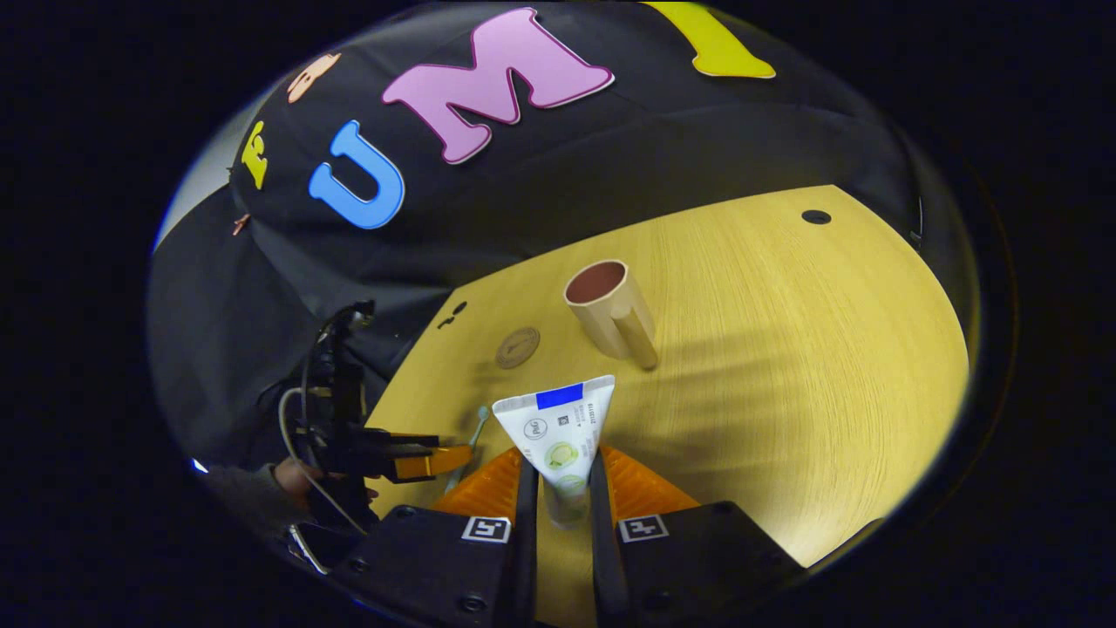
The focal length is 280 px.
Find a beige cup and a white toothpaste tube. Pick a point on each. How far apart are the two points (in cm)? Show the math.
Beige cup: pixel (610, 299), depth ≈ 27.2 cm
White toothpaste tube: pixel (552, 419), depth ≈ 11.4 cm
Offset in the image plane ≈ 9.0 cm
Depth offset = 27.2 - 11.4 = 15.8 cm
Total distance = √(offset in the image plane² + depth offset²) = √(9.0² + 15.8²) = 18.2 cm
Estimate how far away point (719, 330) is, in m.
0.276
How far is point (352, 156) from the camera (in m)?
0.406
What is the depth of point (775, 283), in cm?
26.4
